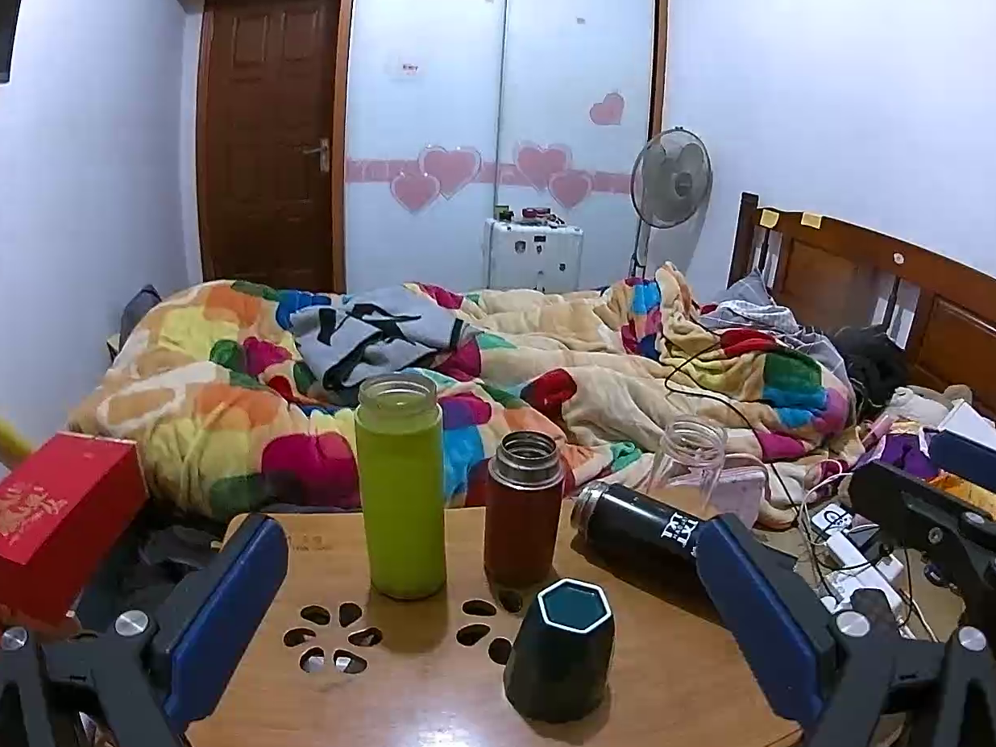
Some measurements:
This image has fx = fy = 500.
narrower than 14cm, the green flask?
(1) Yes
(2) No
(1)

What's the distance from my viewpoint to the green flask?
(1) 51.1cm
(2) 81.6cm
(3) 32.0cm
(3)

